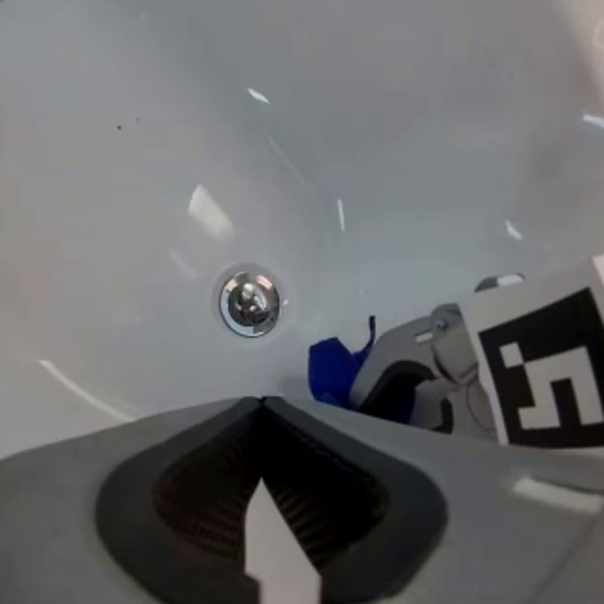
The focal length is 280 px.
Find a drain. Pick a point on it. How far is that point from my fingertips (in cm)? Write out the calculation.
Where the fingertips would meet: pixel (283, 398), depth ≈ 11.0 cm
Drain: pixel (248, 302), depth ≈ 35.6 cm
Forward = object depth − fingertip depth = 35.6 − 11.0 = 24.6 cm
Right of the fingertips ≈ -2.8 cm
Down from the fingertips ≈ -0.9 cm
Straight-line distance = √(forward² + right² + down²) = √(24.6² + (-2.8)² + (-0.9)²) = 24.8 cm
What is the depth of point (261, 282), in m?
0.36
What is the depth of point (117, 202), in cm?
32.0
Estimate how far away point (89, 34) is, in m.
0.31
